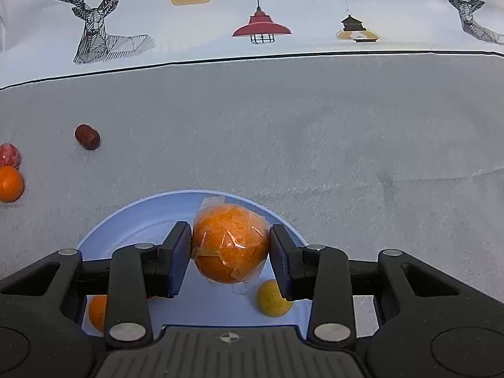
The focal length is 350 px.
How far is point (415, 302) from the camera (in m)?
0.06
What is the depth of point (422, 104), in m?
0.35
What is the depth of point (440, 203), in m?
0.27
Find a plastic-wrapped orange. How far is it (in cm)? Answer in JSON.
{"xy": [231, 243], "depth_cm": 13.3}
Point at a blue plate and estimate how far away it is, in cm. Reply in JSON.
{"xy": [122, 224], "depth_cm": 26.1}
